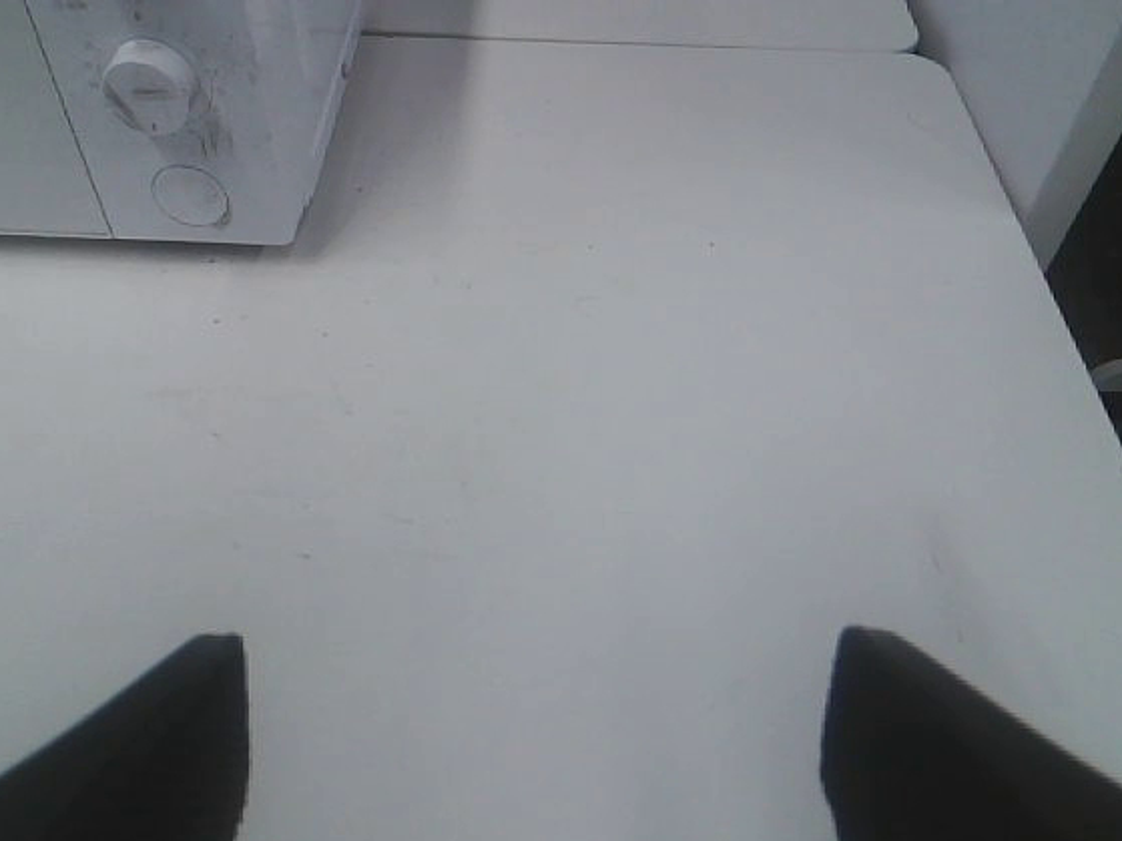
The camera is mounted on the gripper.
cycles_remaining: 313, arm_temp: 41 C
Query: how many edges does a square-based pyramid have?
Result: A square-based pyramid has eight edges.
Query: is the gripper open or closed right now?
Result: Open
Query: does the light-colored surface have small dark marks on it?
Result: Yes, there are small dark specks scattered across it.
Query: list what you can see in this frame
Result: A scuffed white surface, part of a light grey box with a round knob and a circle outline on it, and two dark gripper fingers.
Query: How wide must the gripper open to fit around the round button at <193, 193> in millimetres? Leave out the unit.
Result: 36
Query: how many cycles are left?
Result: 313 cycles
